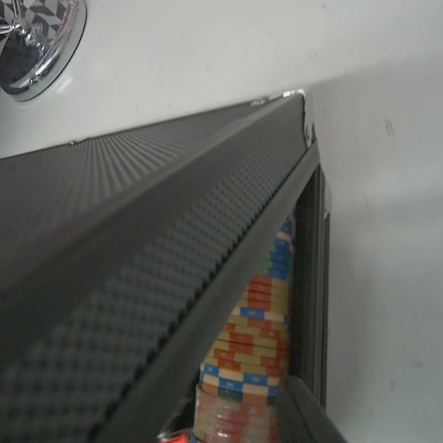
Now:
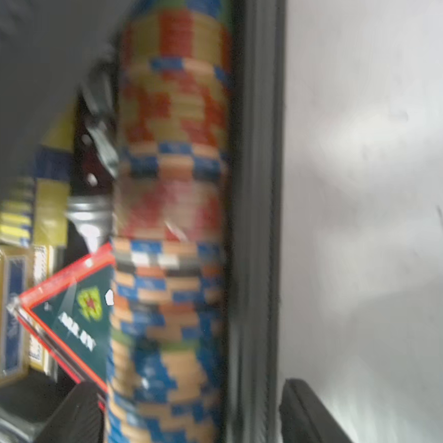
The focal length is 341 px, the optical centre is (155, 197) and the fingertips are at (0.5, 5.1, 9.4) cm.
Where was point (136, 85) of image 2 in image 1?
[229, 324]
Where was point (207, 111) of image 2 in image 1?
[278, 350]
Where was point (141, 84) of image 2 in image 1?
[232, 324]
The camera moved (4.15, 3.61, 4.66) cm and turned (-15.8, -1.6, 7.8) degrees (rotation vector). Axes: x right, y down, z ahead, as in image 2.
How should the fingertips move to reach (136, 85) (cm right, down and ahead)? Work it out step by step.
Match in image 1: (229, 324)
Lens distortion: small, but non-square pixels can throw off triangulation
Depth ≈ 9.7 cm
Right of the camera ≈ -0.5 cm
Down from the camera ≈ -3.0 cm
From the fingertips = (right, down, depth) - fingertips = (-0.5, -3.0, 9.7) - (0.5, 5.1, 9.4) = (-1.0, -8.1, 0.3) cm
Between the fingers? no
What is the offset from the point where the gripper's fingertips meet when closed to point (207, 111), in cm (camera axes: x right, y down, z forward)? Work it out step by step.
Match in image 1: (278, 350)
Lens distortion: small, but non-square pixels can throw off triangulation
Depth ≈ 9.8 cm
Right of the camera ≈ 1.5 cm
Down from the camera ≈ -2.3 cm
From the fingertips = (right, down, depth) - fingertips = (1.5, -2.3, 9.8) - (0.5, 5.1, 9.4) = (1.0, -7.4, 0.4) cm
Between the fingers? no
